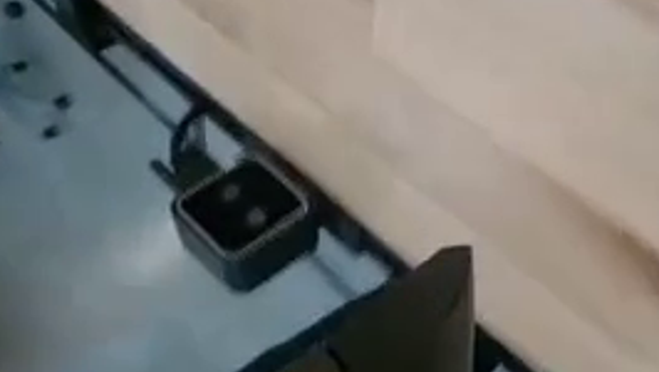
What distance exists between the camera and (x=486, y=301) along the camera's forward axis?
0.305 meters

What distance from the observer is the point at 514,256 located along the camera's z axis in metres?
0.277

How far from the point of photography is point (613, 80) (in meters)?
0.204

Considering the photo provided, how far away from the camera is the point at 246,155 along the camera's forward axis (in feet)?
1.282

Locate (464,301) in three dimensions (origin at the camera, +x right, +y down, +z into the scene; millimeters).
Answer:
(15, 13, 88)

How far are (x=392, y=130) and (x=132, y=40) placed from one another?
20.7 cm

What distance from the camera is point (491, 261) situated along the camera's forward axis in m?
0.289

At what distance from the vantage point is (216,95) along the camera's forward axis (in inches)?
15.83

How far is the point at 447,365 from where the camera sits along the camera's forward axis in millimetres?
82

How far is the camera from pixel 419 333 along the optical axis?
0.256ft

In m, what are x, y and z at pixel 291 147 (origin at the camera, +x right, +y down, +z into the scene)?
(-0.015, -0.017, 0.368)

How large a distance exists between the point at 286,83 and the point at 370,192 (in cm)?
5.8

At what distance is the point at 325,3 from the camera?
294mm

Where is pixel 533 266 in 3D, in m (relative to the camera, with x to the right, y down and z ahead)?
(0.070, 0.028, 0.272)
